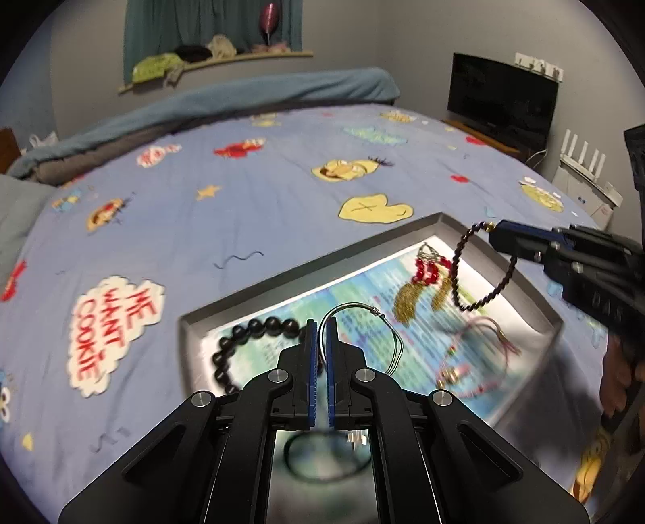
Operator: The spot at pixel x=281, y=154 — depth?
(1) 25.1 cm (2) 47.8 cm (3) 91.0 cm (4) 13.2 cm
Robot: (2)
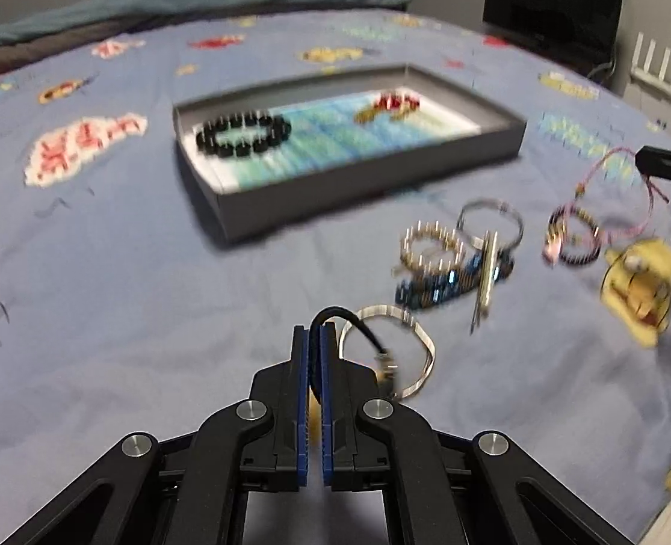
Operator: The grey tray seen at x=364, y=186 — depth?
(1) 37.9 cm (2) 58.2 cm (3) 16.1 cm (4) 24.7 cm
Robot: (4)
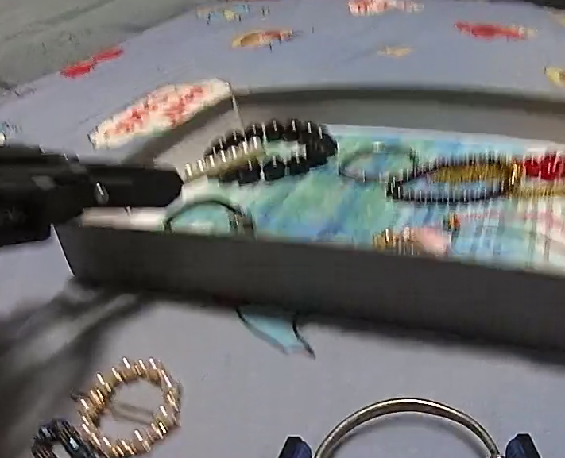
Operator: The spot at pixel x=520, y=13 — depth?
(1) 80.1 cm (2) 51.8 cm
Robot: (1)
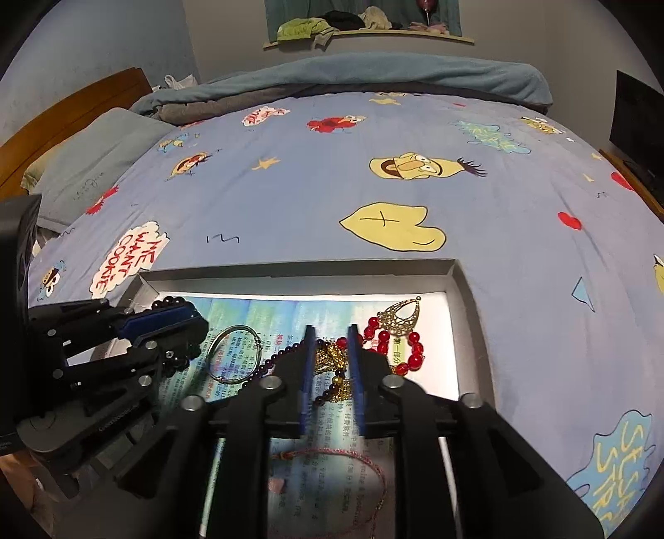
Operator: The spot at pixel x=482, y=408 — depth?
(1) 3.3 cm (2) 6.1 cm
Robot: (2)
